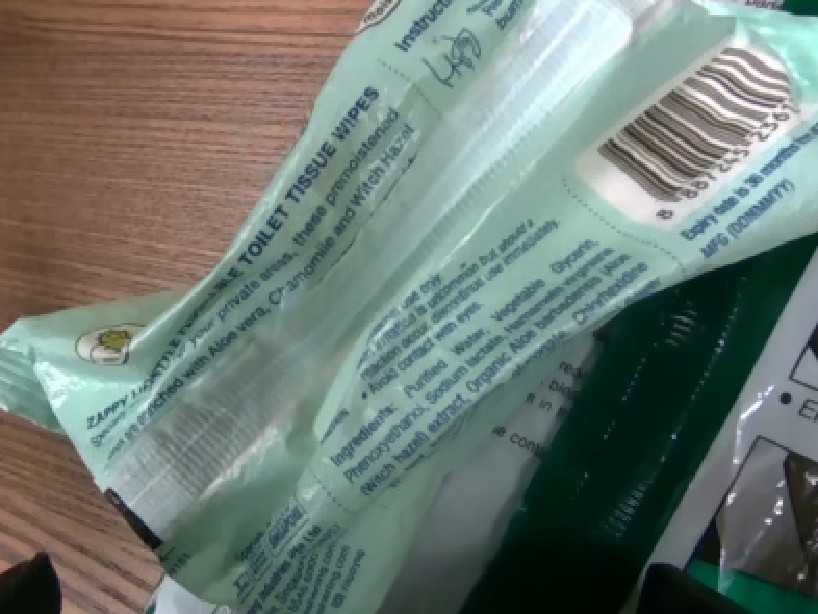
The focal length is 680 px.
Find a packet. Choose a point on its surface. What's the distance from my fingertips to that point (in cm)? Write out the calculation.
Where the fingertips would meet: at (345, 595), depth ≈ 9.5 cm
Packet: at (406, 296), depth ≈ 8.3 cm
Forward = object depth - fingertip depth = 8.3 - 9.5 = -1.2 cm
Right of the fingertips ≈ 0.8 cm
Down from the fingertips ≈ -4.1 cm
Distance = √(forward² + right² + down²) = √((-1.2)² + 0.8² + (-4.1)²) = 4.3 cm
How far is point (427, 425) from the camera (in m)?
0.080
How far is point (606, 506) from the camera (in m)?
0.098
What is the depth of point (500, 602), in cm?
10.2
